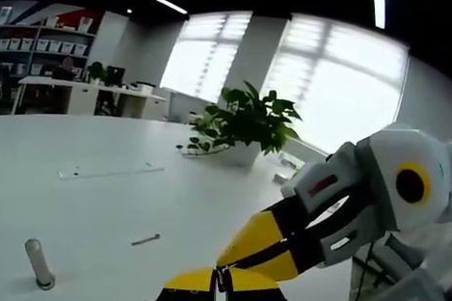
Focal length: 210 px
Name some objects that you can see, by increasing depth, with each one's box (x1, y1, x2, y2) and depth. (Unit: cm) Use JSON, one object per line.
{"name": "green potted plant", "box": [187, 81, 301, 167], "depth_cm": 81.7}
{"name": "white desk", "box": [13, 76, 167, 119], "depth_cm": 210.8}
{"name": "green potted plant", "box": [89, 62, 105, 85], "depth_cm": 245.9}
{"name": "computer monitor", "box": [104, 66, 125, 86], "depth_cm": 294.3}

